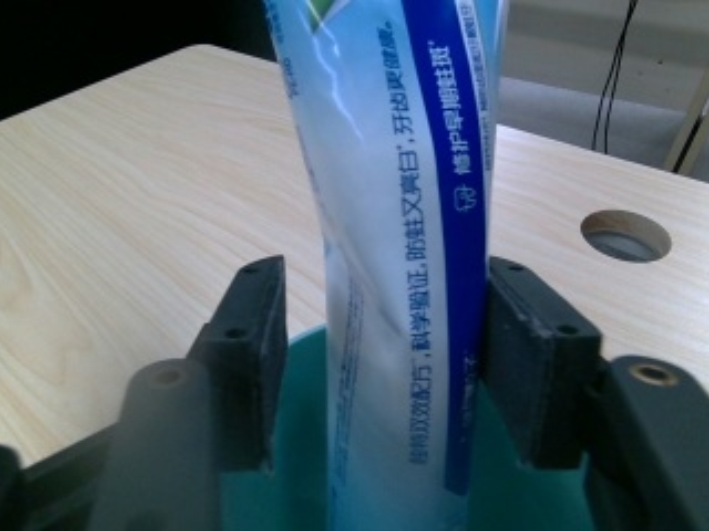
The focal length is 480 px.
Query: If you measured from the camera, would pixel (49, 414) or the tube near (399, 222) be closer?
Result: tube near (399, 222)
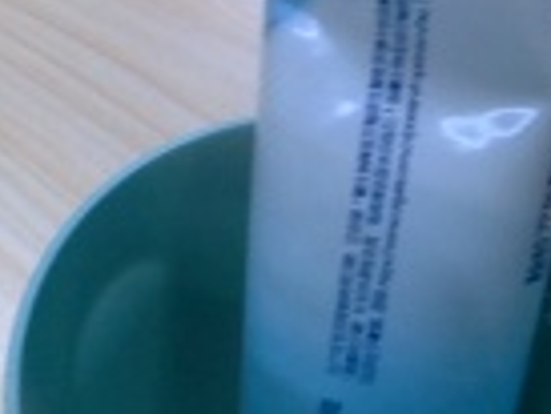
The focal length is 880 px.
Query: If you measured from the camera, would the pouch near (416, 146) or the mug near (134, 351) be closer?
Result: pouch
